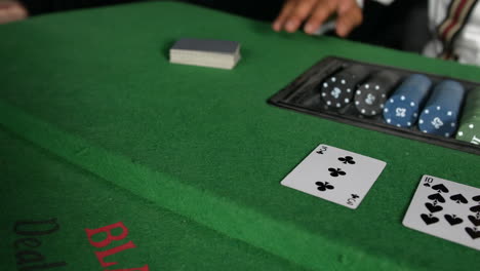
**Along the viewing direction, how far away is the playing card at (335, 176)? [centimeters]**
59.7 cm, roughly.

